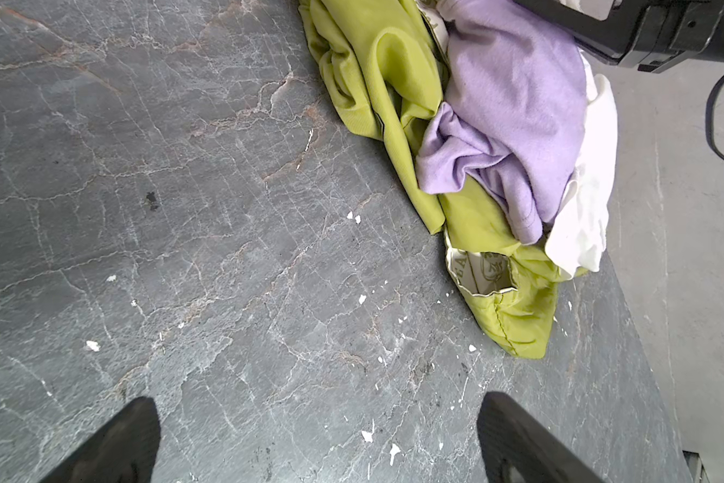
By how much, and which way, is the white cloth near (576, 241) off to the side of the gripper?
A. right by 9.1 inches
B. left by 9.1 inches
A
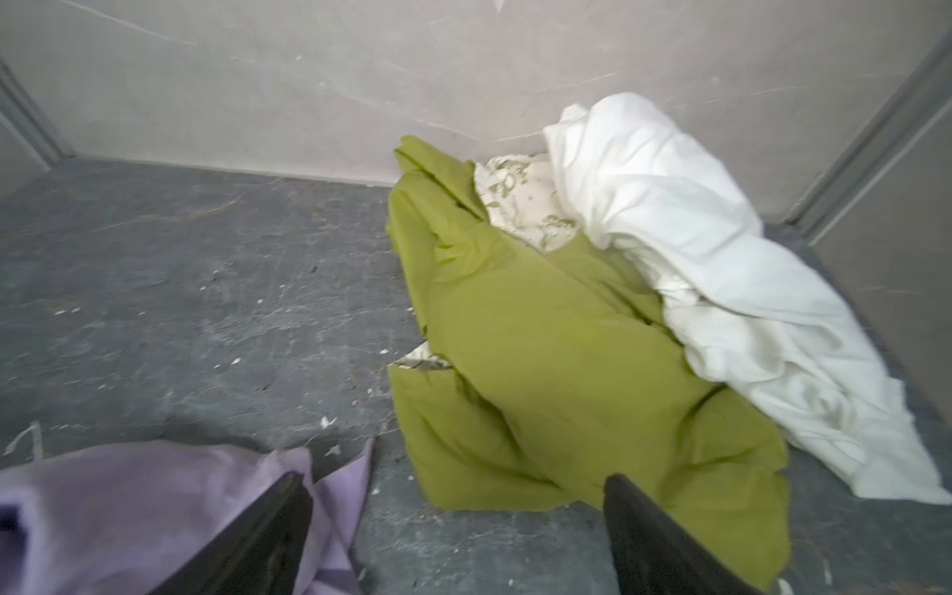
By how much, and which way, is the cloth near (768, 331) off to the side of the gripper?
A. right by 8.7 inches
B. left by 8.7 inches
A
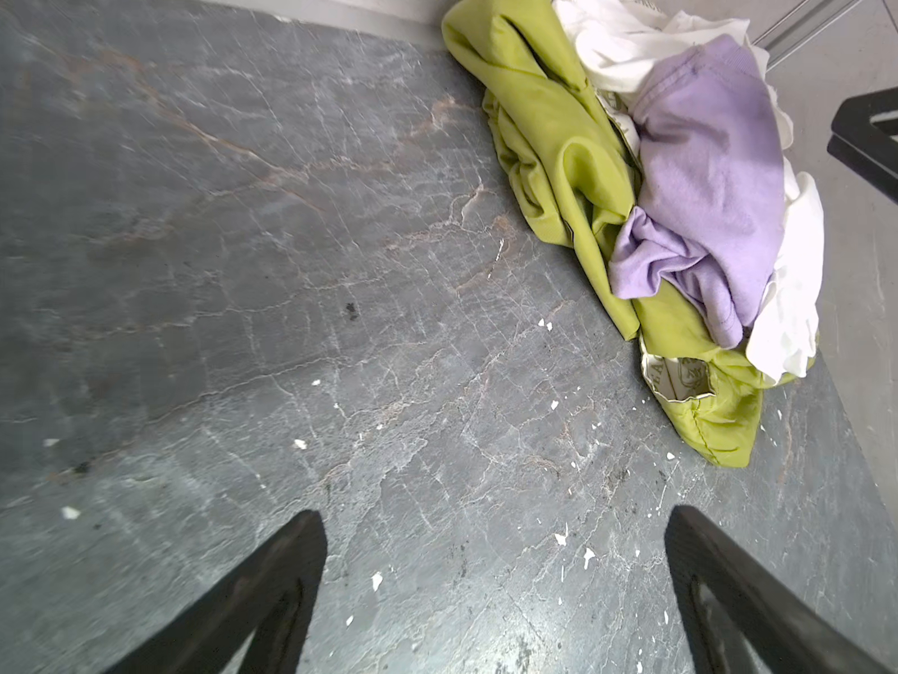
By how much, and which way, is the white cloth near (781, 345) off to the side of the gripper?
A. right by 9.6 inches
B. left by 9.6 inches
A
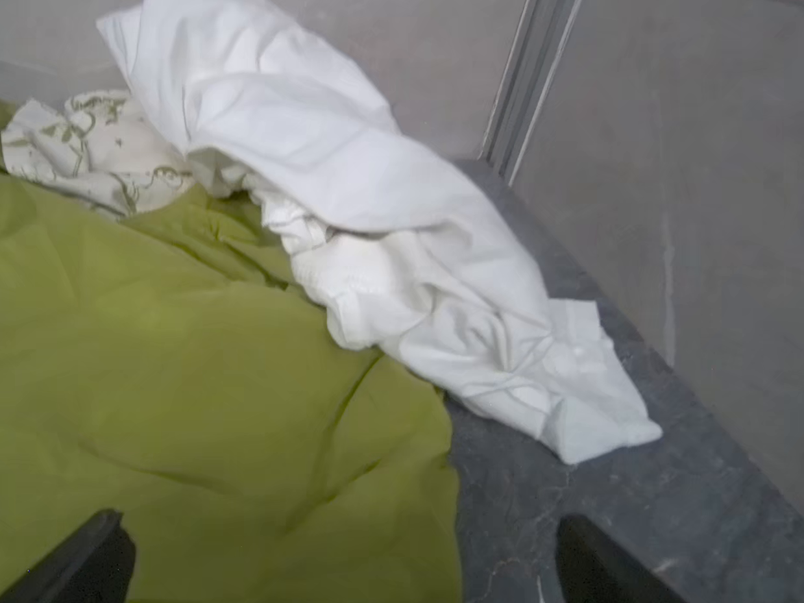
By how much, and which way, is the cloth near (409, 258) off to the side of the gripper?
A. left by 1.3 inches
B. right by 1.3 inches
B
